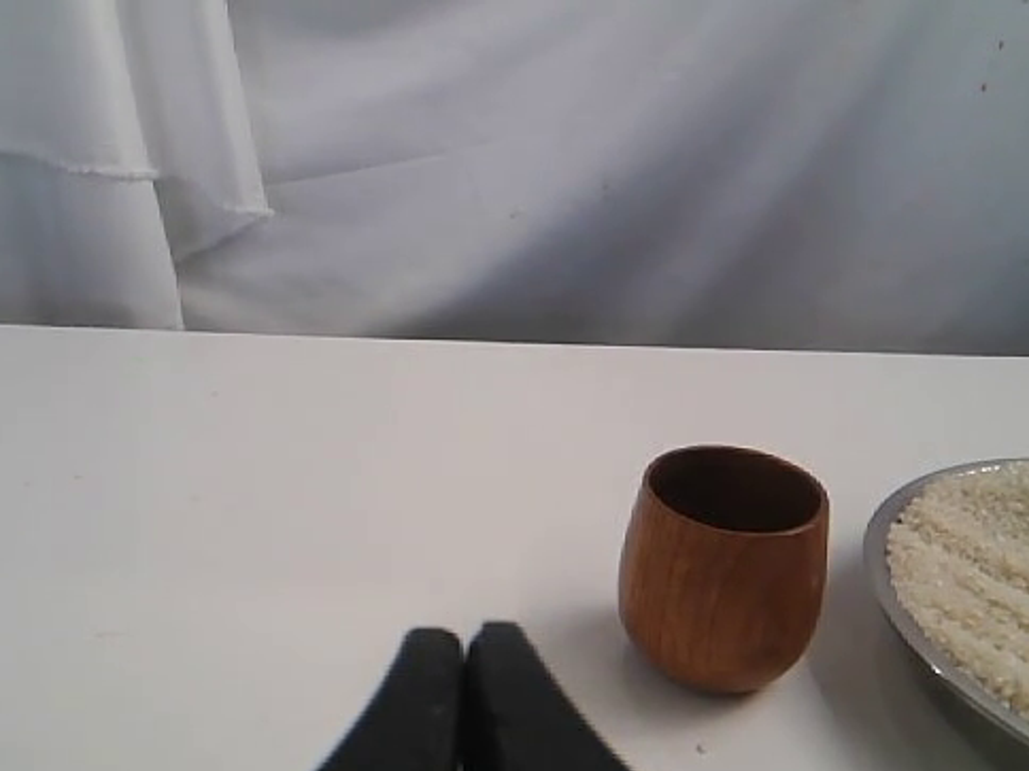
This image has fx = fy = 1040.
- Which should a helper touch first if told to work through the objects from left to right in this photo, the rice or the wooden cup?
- the wooden cup
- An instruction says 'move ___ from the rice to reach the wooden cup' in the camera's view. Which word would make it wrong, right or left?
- right
